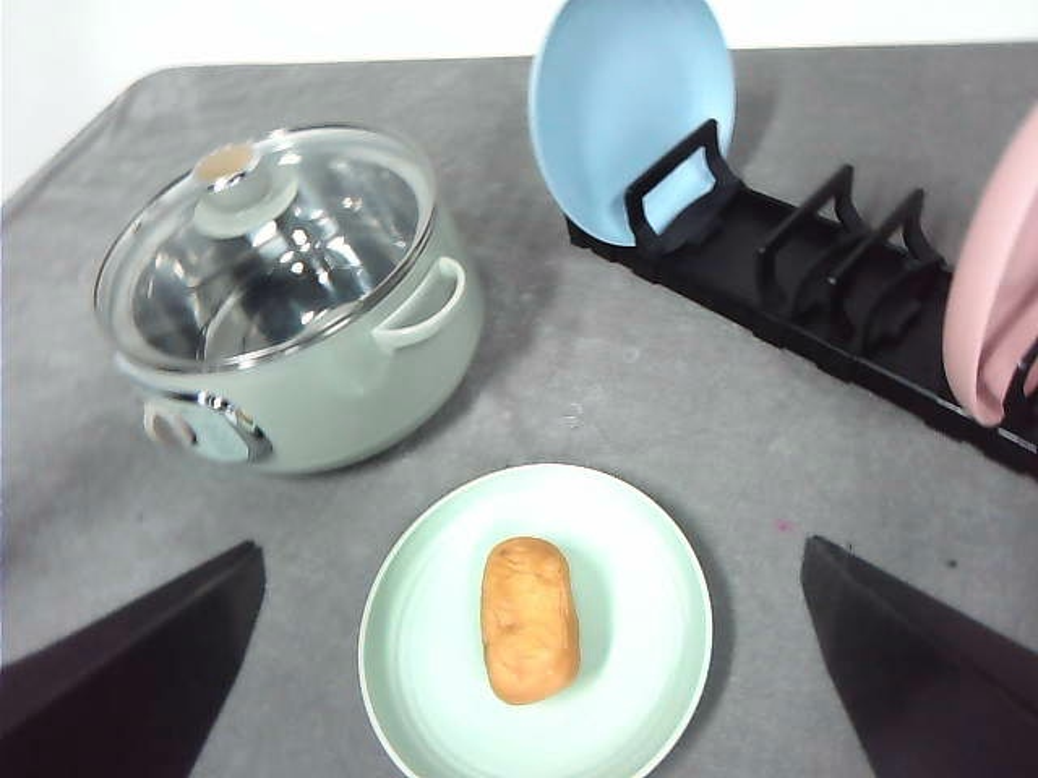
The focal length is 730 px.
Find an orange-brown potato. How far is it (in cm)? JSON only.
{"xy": [527, 615], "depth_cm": 38.4}
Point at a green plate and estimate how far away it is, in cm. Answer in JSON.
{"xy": [438, 717], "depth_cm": 40.6}
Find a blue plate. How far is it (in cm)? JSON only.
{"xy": [633, 73], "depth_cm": 57.0}
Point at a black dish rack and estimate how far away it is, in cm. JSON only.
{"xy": [725, 239], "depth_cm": 59.3}
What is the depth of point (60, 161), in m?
0.920
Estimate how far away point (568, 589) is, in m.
0.399
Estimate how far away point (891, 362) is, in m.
0.492
